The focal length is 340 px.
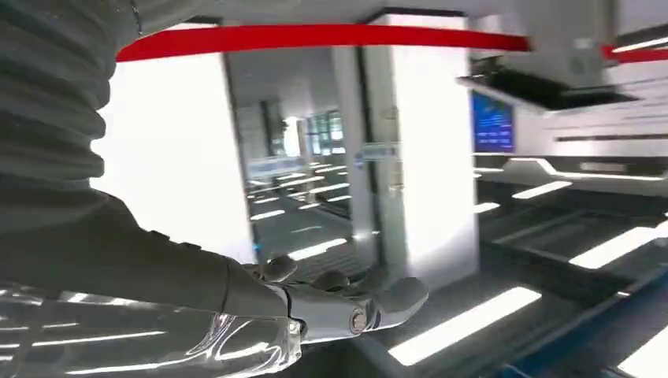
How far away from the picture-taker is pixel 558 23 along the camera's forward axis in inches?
36.51
